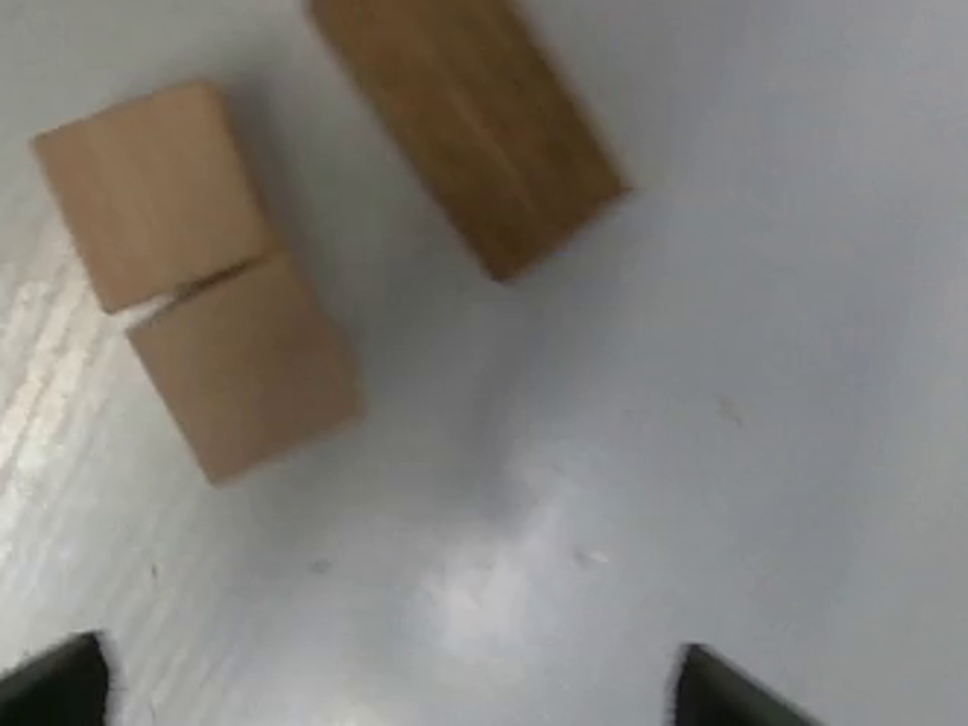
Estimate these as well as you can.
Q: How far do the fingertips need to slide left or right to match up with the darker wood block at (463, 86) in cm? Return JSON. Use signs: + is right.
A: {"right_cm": 1.1}
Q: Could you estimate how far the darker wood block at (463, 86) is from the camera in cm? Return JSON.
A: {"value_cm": 19.8}
